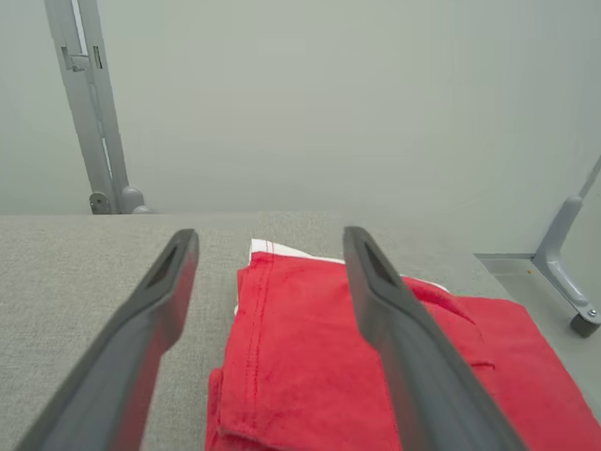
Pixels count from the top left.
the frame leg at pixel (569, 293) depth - 92.2 centimeters
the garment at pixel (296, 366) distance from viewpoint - 20.2 centimeters
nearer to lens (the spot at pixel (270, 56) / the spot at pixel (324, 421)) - the spot at pixel (324, 421)
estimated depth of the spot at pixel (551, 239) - 93.9 centimeters
